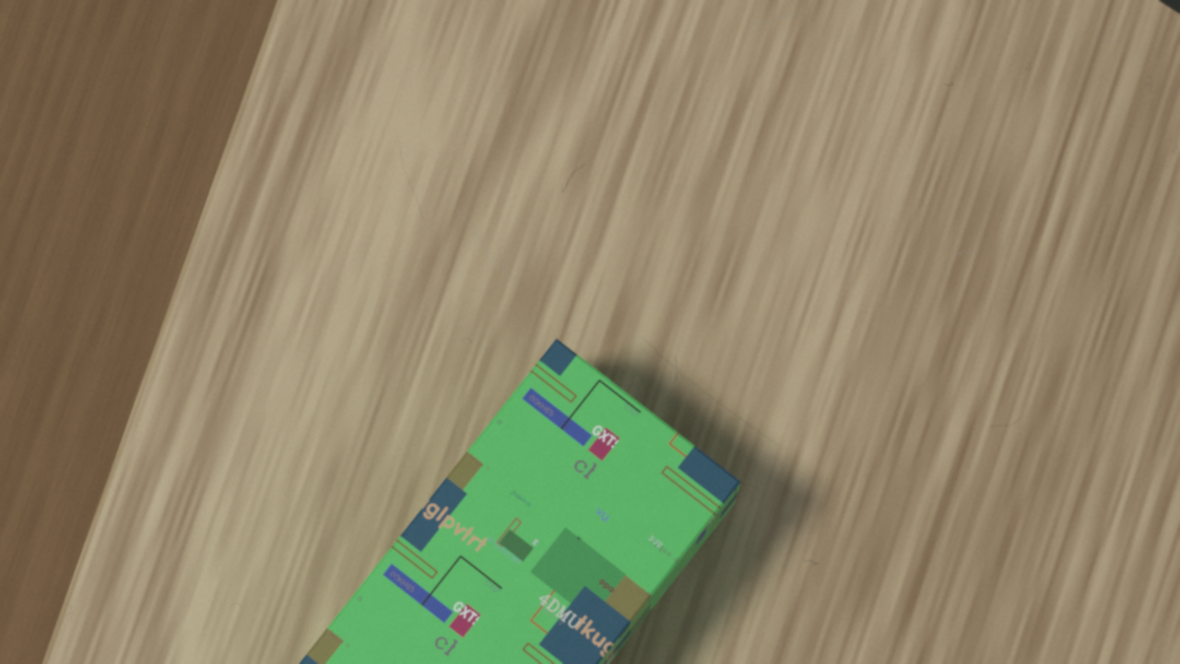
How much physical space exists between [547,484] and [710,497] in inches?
1.99

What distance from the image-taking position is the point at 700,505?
1410 millimetres

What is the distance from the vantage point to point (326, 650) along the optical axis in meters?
1.40

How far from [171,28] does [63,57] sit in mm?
54

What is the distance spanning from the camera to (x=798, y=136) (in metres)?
1.50

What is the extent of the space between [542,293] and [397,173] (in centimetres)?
6.2

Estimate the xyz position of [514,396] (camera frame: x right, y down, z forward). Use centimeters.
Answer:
(-2.3, 2.0, 141.5)

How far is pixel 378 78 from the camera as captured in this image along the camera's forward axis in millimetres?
1498

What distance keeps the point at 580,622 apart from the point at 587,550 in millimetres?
22

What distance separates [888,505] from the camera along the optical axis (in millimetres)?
1479

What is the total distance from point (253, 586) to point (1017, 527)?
9.77 inches

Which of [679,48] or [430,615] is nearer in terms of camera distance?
[430,615]

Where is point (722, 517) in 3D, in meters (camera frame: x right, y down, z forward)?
(0.043, 0.060, 1.470)

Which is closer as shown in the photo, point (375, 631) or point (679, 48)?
point (375, 631)

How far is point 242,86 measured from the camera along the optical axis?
2190 mm

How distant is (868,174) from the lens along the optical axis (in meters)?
1.49

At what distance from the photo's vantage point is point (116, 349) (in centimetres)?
217.3

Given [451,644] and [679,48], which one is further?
[679,48]

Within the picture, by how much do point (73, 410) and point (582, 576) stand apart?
0.80m

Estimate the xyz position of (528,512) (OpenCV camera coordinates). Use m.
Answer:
(-0.019, 0.056, 1.410)

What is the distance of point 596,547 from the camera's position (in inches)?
55.44
